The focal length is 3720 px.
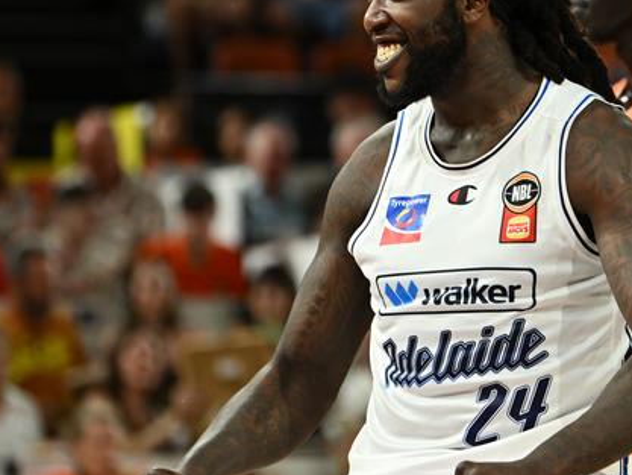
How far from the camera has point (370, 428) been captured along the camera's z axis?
274 inches

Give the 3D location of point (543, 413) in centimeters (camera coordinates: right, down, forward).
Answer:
(40, 31, 652)

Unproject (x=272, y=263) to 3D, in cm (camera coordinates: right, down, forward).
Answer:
(-23, 14, 1956)

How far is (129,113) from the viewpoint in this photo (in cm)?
2458

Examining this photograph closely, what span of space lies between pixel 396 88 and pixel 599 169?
495 mm

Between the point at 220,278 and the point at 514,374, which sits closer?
the point at 514,374

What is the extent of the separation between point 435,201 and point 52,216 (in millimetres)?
15044

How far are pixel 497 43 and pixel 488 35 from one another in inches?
1.6

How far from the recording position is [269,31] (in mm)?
26081

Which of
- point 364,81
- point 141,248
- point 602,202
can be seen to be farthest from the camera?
point 364,81

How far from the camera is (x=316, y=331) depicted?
24.3 feet

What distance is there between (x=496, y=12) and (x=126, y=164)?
1732cm

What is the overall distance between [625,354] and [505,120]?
51 cm

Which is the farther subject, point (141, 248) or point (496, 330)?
point (141, 248)

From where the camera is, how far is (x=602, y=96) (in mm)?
7259

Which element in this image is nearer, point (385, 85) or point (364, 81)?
point (385, 85)

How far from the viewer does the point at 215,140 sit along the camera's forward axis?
81.5ft

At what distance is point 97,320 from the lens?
20.4 m

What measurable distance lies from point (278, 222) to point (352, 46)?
4.18 metres

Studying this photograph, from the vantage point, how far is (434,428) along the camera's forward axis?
262 inches

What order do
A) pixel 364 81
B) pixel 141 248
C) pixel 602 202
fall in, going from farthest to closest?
1. pixel 364 81
2. pixel 141 248
3. pixel 602 202

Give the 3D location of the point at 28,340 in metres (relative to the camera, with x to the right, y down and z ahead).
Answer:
(-1.45, 0.52, 18.83)

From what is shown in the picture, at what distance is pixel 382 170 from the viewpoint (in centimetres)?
729
